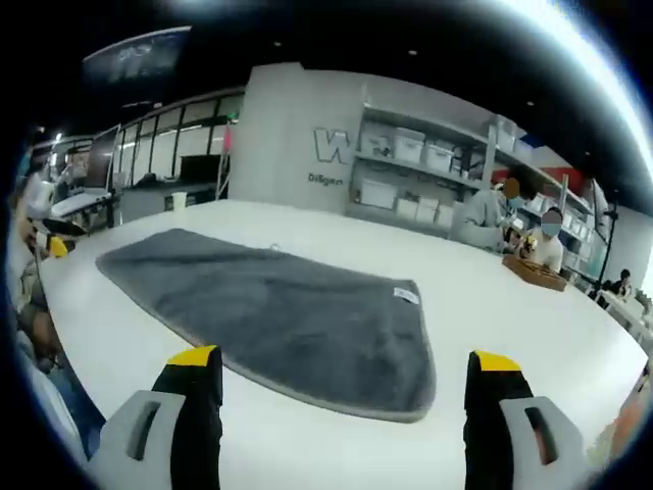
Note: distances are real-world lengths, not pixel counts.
Give an estimate of the distance between the point at (260, 150) and the point at (358, 402).

2.97 metres

How far away does the point at (457, 99) sit from the point where this was shot?

2.12 metres

What's the camera depth reading for the point at (317, 96)?

2.31 metres

